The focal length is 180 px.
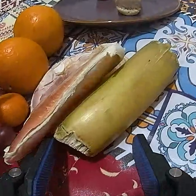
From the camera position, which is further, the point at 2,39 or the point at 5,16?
the point at 5,16

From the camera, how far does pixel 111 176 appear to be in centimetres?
11.1

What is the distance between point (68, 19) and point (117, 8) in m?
0.071

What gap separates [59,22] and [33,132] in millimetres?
132

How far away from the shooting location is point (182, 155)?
4.33 inches

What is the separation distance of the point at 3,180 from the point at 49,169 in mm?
30

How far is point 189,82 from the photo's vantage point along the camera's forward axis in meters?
0.142

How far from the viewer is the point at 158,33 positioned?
185 mm

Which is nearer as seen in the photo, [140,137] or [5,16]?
[140,137]

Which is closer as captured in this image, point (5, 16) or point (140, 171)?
point (140, 171)

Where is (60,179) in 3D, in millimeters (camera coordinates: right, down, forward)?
(-26, 58, 113)

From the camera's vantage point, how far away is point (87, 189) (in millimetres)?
108

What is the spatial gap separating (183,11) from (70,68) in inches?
7.02

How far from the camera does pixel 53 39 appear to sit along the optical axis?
0.183m

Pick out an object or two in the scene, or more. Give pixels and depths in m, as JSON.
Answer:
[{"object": "small mandarin", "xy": [10, 109], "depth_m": 0.136}, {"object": "dark purple plate", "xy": [87, 9], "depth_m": 0.252}, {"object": "longer yellow stalk", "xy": [119, 101], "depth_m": 0.114}]

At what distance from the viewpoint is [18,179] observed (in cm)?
6.8

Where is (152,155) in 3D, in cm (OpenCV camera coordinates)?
(3.1, 3.3, 9.3)

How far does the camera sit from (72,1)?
0.273 metres
